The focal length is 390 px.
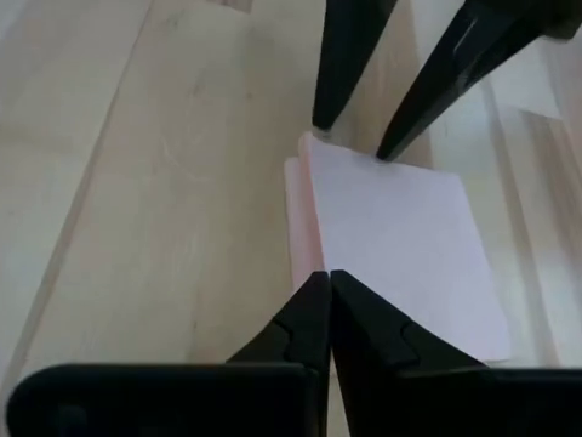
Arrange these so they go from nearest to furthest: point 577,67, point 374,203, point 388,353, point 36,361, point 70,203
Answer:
point 388,353
point 36,361
point 70,203
point 374,203
point 577,67

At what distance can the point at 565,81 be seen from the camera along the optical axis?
0.237 meters

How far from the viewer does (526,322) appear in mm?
146

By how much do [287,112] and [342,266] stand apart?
7.4 cm

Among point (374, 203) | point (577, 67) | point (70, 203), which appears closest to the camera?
point (70, 203)

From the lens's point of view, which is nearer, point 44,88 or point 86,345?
point 86,345

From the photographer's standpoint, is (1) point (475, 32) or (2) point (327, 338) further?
(1) point (475, 32)

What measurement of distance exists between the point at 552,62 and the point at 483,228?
6.12 inches

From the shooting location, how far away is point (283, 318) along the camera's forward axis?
7.5 cm

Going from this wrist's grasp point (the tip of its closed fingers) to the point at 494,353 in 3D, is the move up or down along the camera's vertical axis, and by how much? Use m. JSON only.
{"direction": "down", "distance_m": 0.027}

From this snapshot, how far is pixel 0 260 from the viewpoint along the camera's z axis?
111 mm

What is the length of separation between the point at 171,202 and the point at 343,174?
6.3 centimetres

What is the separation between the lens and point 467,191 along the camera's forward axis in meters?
0.171

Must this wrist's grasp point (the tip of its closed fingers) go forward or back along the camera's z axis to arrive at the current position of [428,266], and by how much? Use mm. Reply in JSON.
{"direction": "forward", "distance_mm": 31}

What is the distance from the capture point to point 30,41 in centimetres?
15.0

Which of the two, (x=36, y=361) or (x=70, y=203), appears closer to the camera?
(x=36, y=361)

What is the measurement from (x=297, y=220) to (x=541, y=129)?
0.510 feet

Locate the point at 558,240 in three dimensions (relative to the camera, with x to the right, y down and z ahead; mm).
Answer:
(119, 10, 171)

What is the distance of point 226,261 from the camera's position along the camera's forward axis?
128 mm

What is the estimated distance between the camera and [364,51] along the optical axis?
0.149 metres

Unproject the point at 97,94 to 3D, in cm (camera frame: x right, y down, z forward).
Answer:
(-7.2, -4.6, 14.6)

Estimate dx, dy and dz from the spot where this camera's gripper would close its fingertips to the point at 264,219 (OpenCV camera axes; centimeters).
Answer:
(-2.1, -2.0, 3.0)

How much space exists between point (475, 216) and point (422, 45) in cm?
10.8

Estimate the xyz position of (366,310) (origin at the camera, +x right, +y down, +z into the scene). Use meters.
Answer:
(0.015, 0.018, 0.079)

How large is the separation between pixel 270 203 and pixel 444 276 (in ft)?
0.224

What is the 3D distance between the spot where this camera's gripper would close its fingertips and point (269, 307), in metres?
0.025

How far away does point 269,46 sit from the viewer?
0.182 m
